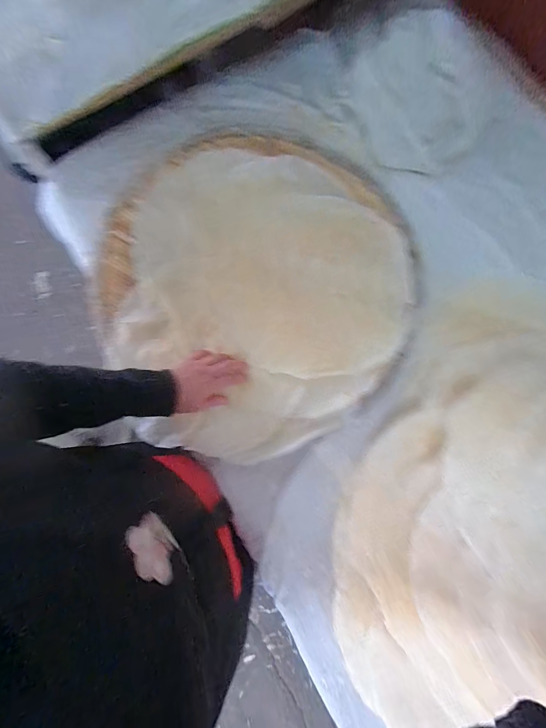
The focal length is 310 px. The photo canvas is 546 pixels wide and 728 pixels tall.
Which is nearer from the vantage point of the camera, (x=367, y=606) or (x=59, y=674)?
(x=59, y=674)

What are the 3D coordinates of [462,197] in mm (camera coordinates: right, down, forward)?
(381, -335, 625)

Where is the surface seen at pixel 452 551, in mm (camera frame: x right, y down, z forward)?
(252, 264, 438)

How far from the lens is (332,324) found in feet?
1.877

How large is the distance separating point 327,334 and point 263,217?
26.8cm

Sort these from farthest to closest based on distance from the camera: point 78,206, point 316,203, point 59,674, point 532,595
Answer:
point 78,206
point 316,203
point 532,595
point 59,674

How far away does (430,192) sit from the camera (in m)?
0.613

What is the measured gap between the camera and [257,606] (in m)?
1.114

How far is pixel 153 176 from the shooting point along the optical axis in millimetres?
630

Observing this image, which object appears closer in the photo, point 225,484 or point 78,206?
point 225,484

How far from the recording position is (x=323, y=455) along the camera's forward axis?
0.531 metres

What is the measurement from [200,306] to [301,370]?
22.5 cm

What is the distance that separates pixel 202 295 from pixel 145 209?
8.76 inches

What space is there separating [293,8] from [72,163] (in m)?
0.534

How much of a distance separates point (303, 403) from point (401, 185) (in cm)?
46.6

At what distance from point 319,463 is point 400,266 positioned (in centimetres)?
39.4

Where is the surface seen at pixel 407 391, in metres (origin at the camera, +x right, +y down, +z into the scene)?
(0.237, 0.048, 0.547)

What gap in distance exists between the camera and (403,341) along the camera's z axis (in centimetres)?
55.7

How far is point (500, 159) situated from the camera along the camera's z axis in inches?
25.27

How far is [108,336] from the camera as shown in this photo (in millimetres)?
583

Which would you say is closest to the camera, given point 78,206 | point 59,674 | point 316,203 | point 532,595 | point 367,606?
point 59,674

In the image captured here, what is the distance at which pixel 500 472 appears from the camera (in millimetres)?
435

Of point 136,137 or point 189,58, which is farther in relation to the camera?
point 136,137
